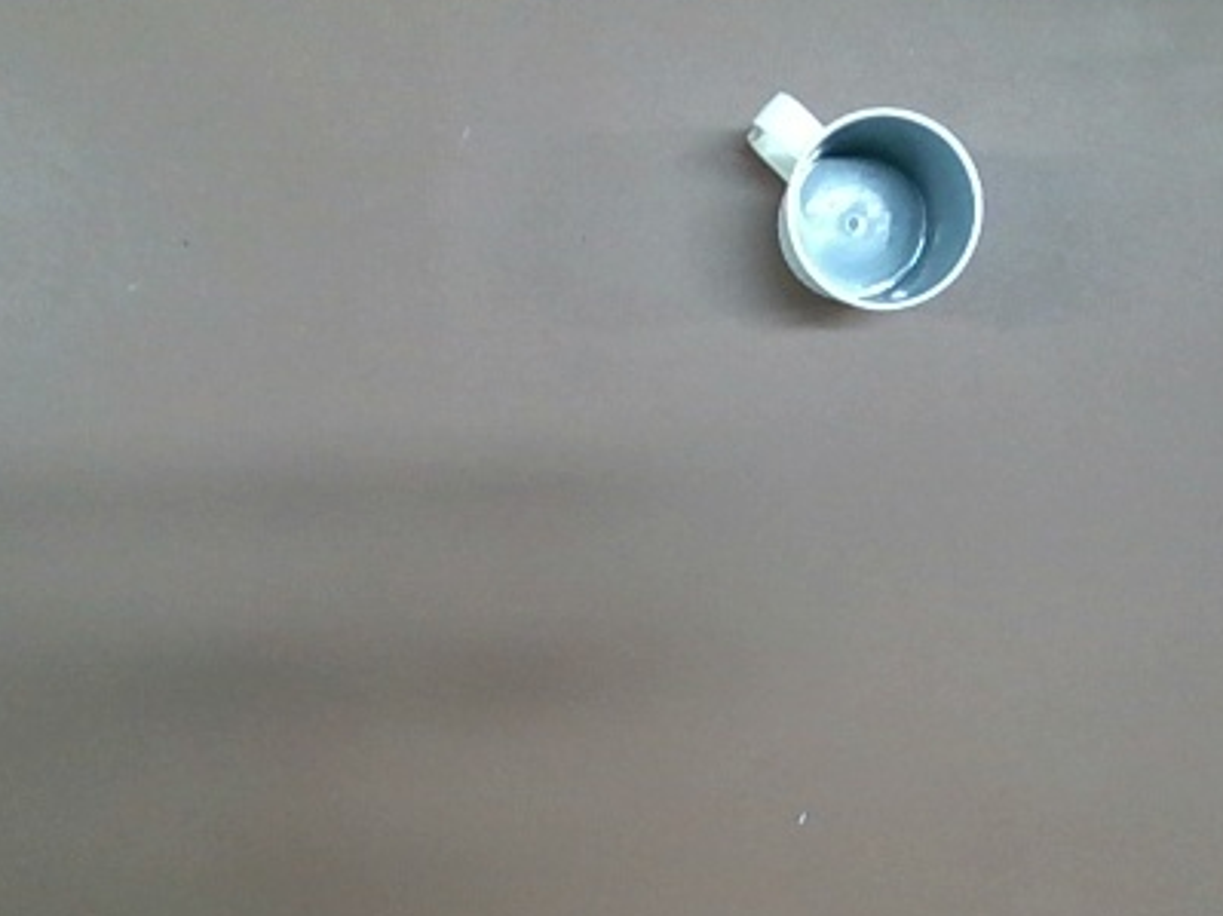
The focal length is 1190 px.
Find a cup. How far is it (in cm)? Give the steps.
Location: (884, 191)
Edges: (848, 303), (874, 109)
Apparent size = sqrt((874 - 848)^2 + (303 - 109)^2) = 196 px
Physical size: about 9.7 cm
Depth = focal length * physical size / apparent size = 1190 * 9.7 / 196 = 58.9 cm
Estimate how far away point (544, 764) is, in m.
0.653
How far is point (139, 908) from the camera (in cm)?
67.2
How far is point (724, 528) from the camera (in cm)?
62.5
